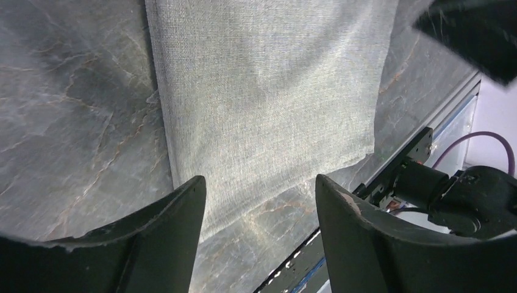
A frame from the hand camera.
The along-axis distance from the fingertips to the cloth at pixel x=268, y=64 works out to 10.1 centimeters.
Measured left/right from the fingertips, the cloth sits 0.7 centimeters to the right.
